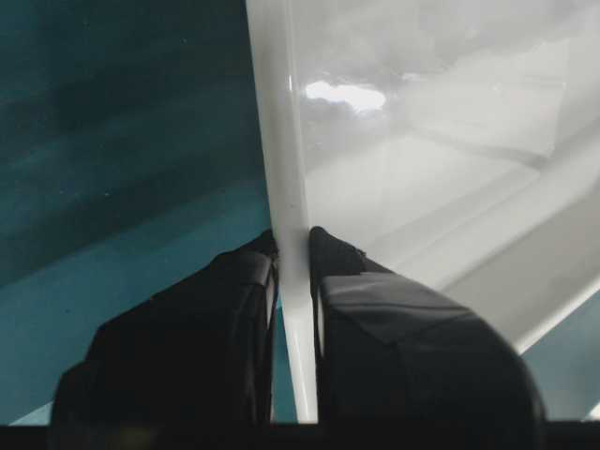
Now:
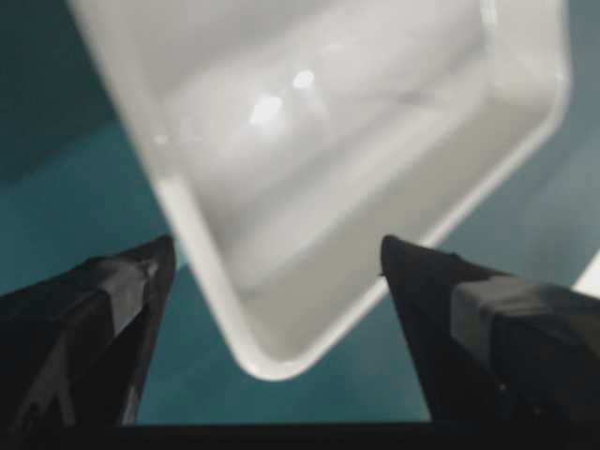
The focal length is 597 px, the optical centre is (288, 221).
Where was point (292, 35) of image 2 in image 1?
[523, 75]
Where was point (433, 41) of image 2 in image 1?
out of view
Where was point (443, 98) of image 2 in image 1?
out of view
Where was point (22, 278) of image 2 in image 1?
[134, 298]
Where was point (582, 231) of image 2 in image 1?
out of view
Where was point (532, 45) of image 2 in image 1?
out of view
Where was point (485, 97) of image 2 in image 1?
out of view
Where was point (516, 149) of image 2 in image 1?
out of view
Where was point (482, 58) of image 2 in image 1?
out of view
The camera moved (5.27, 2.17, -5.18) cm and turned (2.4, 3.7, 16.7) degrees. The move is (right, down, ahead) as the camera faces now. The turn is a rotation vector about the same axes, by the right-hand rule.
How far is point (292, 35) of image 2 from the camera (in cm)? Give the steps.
In image 1: (523, 75)
Lens distortion: small
Corrected for the turn = (523, 75) rotated by (-2.4, -3.7, -16.7) degrees = (432, 50)
Disparity in x = 432 - 292 = 140 px
Pixels from centre = 432 - 288 = 144 px
Depth = (focal length * move right - pixels from centre * move ahead) / disparity = (597 * 5.27 - 144 * (-5.18)) / 140 = (3146.19 - (-745.92)) / 140 = 3892.11 / 140 = 27.8 cm
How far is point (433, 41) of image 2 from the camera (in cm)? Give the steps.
In image 1: out of view, so can't triangulate
Depth ≈ 34.8 cm
